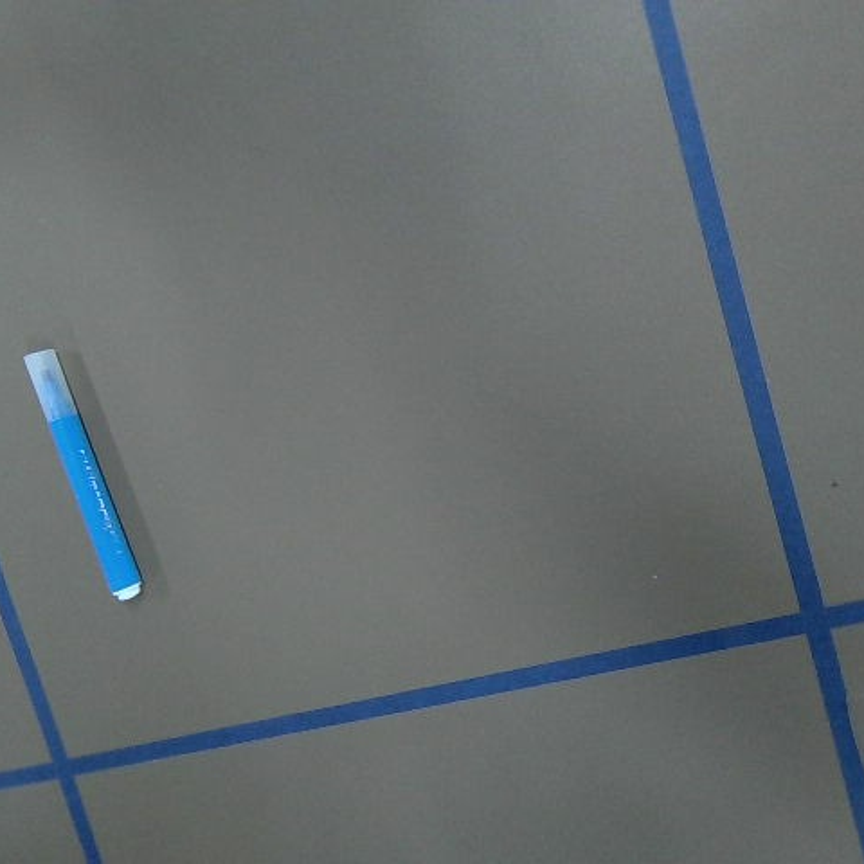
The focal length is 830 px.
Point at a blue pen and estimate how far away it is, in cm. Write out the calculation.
Location: (119, 567)
Edges: (38, 353), (130, 597)
Span in the image = sqrt((130 - 38)^2 + (597 - 353)^2) = 261 px
True span ≈ 13.3 cm
Depth = focal length * true span / span in the image = 830 * 13.3 / 261 = 42.3 cm
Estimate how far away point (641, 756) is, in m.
0.388
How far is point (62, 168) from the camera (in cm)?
41.4
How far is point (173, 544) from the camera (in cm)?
42.7
